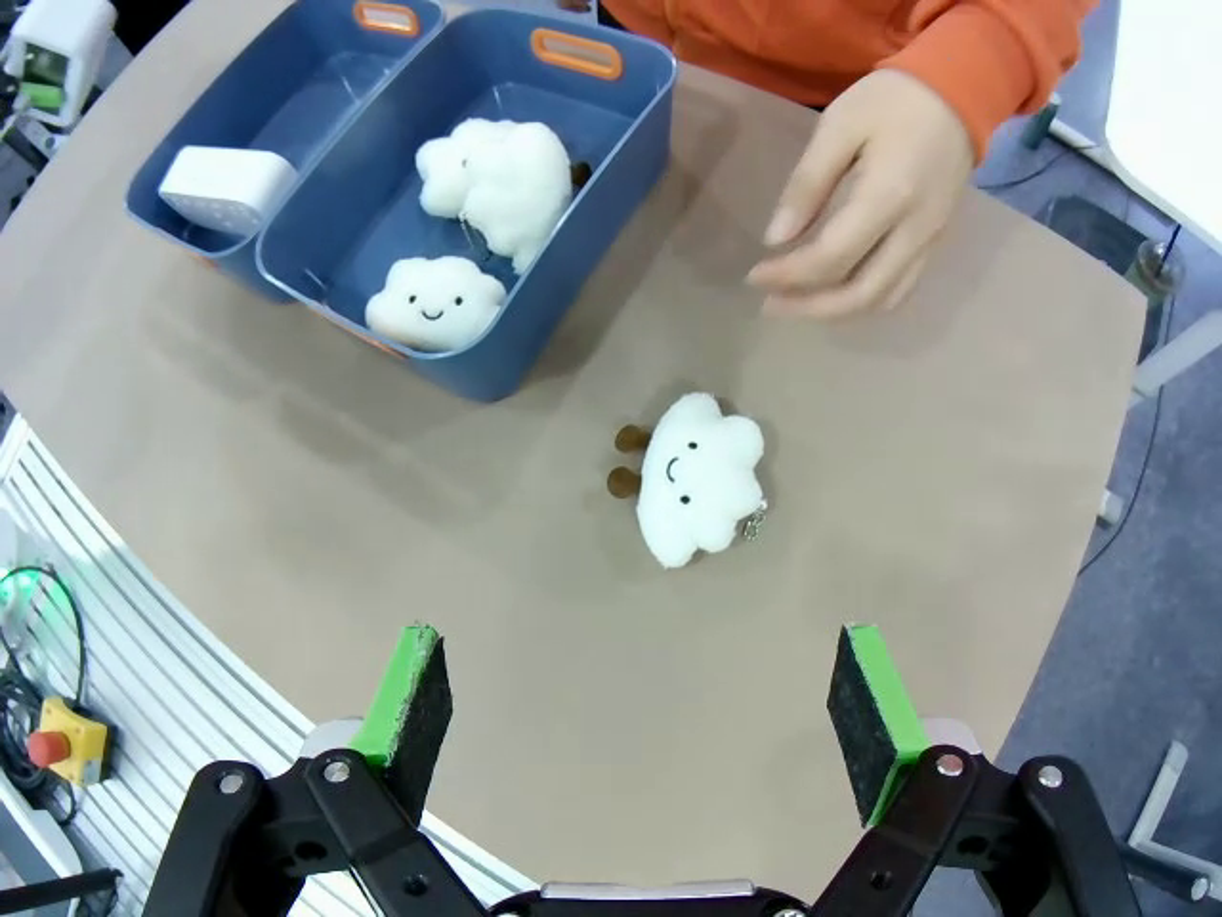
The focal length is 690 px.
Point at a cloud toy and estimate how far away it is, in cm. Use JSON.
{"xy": [697, 476], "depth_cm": 39.6}
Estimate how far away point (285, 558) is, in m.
0.45
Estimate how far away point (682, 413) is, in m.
0.41
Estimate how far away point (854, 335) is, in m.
0.45
